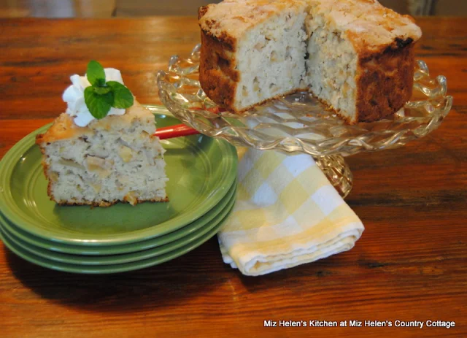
sensor-to-glass cake stand located at <304, 119> distance: 67.9 centimeters
sensor-to-whipped cream dollop located at <79, 97> distance: 61.0 centimeters
sensor-to-folded cloth napkin located at <284, 214> distance: 62.3 centimeters
sensor-to-spot at <279, 290> distance: 56.9 centimeters
sensor-to-cake located at <103, 155> distance: 62.3 centimeters
sensor-to-mint sprig located at <104, 93> distance: 60.9 centimeters
line length the whipped cream dollop located at <79, 97> to the folded cloth napkin located at <284, 214>: 20.1 centimeters
